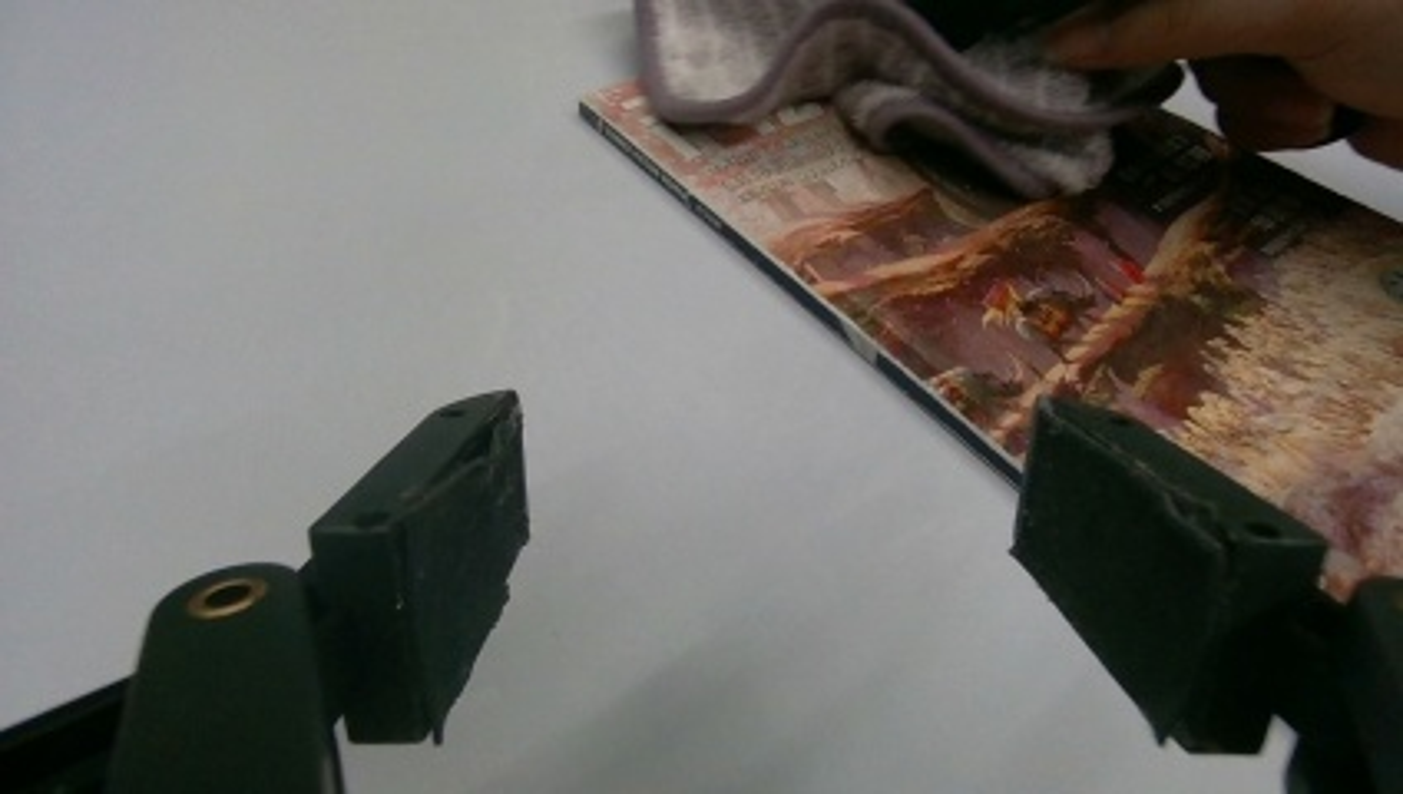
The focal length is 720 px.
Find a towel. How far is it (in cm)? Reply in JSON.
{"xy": [742, 57], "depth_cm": 25.3}
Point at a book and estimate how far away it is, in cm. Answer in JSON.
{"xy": [1182, 296], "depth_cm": 20.1}
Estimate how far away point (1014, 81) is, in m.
0.216
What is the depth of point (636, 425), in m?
0.163
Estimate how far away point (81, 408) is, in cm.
15.2
